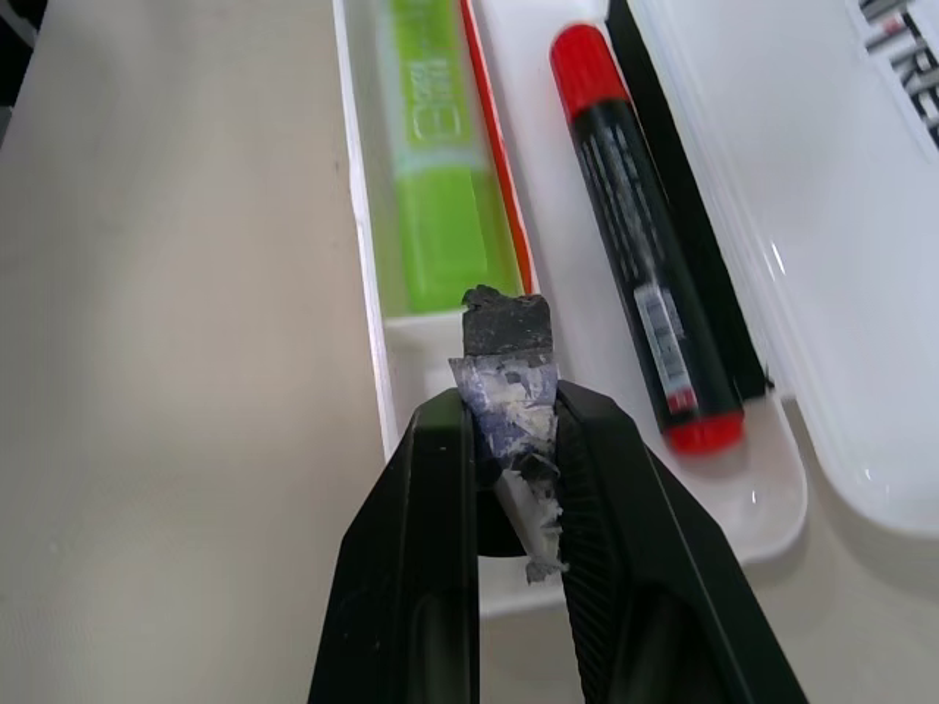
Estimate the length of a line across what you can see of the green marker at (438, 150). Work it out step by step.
Real size ≈ 2.4 cm
Opposite edges: (392, 158), (485, 144)
Size in pixels = √((485 - 392)² + (158 - 144)²) = 94 px
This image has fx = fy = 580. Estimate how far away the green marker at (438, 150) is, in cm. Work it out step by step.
Depth = focal length · real size / size in pixels = 580 · 2.4 / 94 = 14.8 cm
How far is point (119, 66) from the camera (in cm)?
18.0
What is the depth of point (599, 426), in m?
0.08
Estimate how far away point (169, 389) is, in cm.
14.6
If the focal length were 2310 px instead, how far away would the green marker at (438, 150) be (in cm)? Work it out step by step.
Depth = focal length · real size / size in pixels = 2310 · 2.4 / 94 = 59.0 cm
